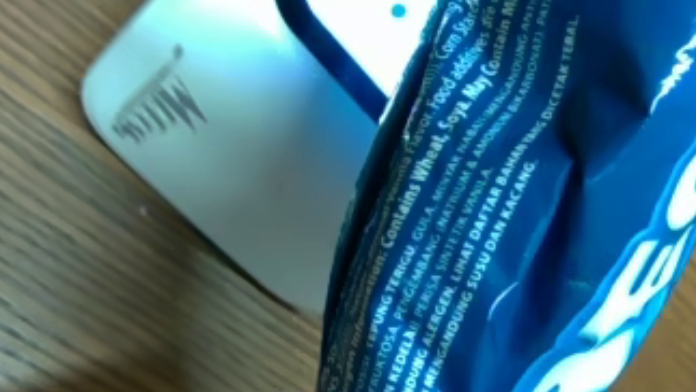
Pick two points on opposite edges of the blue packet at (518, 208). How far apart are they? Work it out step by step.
True span ~ 3.9 cm
Edge pixels: (374, 148), (676, 275)
Span in pixels = sqrt((676 - 374)**2 + (275 - 148)**2) = 328 px
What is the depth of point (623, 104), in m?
0.07
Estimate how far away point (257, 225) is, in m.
0.19
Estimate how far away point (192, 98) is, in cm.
15.5
